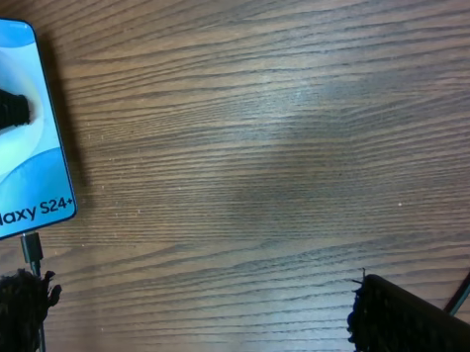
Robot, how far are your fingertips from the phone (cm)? 19.3 cm
